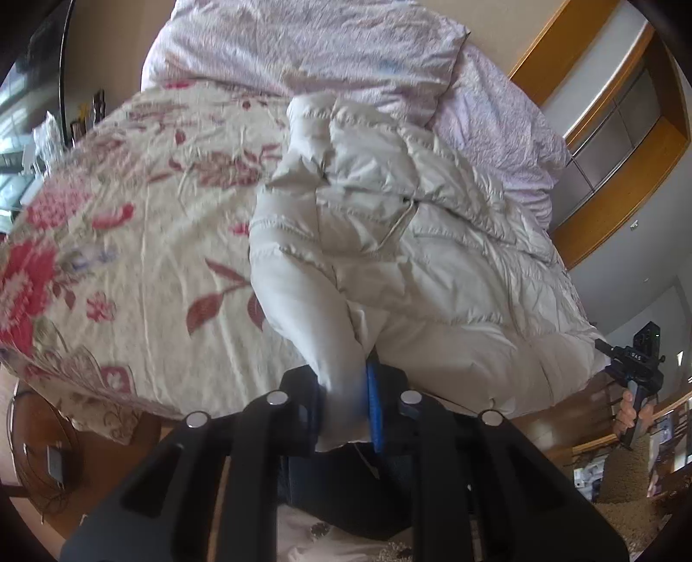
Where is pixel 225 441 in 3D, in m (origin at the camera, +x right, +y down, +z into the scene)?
(-0.035, 0.047, 0.062)

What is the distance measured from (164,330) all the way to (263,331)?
0.074m

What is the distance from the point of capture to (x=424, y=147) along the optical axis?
0.305 metres

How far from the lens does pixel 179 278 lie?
17.5 cm

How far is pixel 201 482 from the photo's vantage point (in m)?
0.044

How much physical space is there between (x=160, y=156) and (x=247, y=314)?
0.728 ft

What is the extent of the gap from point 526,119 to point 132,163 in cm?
84.1

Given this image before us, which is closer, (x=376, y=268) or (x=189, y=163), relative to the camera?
(x=376, y=268)

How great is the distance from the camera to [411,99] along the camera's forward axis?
0.450m

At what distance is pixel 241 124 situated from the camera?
313mm

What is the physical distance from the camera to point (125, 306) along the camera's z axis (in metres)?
0.144

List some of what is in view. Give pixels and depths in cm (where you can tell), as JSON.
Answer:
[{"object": "floral bedspread", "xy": [130, 216], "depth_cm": 17.6}, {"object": "cream quilted puffer jacket", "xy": [402, 260], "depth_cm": 22.4}, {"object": "wooden-framed wardrobe", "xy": [623, 130]}]

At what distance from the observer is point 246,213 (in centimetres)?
23.4

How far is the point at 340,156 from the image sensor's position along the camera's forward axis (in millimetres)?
262

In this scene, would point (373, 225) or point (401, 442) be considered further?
point (373, 225)

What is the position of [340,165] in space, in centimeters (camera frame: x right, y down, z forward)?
(-0.5, -12.2, 26.0)

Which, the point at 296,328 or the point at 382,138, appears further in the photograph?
the point at 382,138

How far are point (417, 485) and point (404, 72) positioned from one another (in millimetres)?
617
